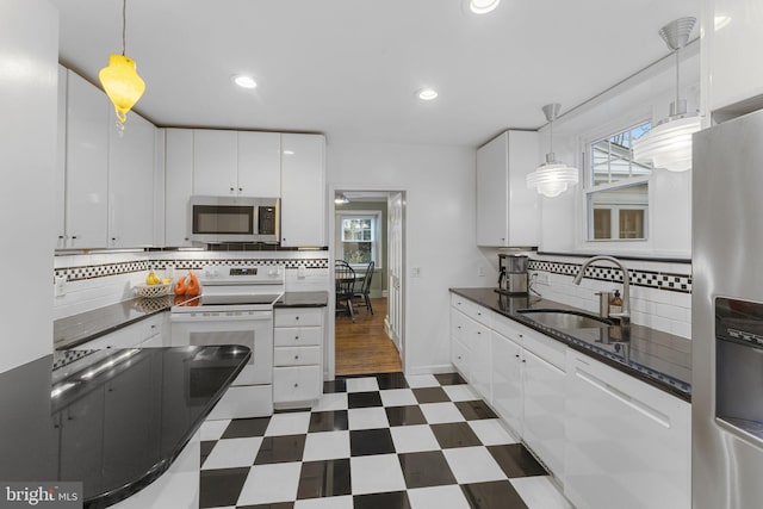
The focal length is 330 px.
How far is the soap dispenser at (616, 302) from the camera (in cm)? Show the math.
Opposite edges: (615, 289), (613, 315)
True span ≈ 16.5 cm
Span in pixels = √((615 − 613)² + (315 − 289)²) = 26 px
Depth = focal length × true span ÷ span in pixels = 330 × 16.5 ÷ 26 = 209.4 cm
